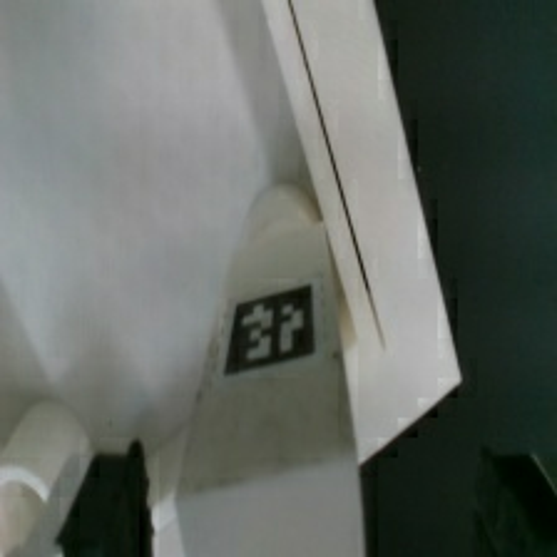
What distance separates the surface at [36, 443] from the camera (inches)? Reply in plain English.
Close to 6.3in.

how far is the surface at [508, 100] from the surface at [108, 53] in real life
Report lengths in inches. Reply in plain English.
Around 5.7in.

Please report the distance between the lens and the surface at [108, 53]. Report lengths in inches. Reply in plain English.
Looks like 5.5in.

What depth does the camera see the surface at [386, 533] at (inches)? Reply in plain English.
Roughly 7.4in from the viewpoint.

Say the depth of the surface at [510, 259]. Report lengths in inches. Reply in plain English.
Around 6.2in.

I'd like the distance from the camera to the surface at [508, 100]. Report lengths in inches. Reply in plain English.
Somewhere near 5.7in.

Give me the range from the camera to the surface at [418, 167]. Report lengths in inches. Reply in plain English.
5.9in, roughly.

